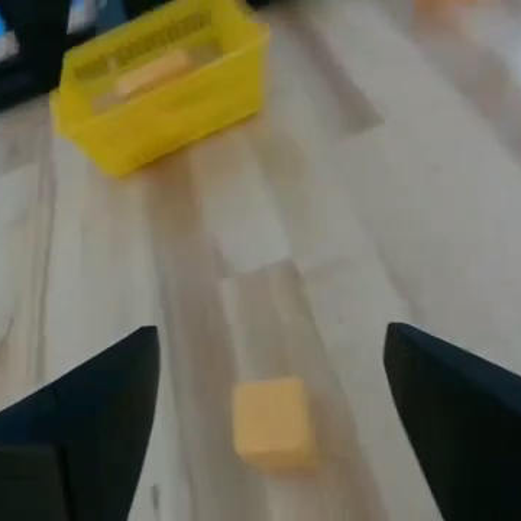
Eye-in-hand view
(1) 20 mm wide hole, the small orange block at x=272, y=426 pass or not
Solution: no
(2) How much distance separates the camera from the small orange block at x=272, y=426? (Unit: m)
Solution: I'd say 0.183 m.
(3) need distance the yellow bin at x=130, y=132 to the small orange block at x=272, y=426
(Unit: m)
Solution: That's roughly 0.223 m.
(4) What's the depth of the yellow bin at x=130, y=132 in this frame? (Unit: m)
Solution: 0.321 m from the camera.
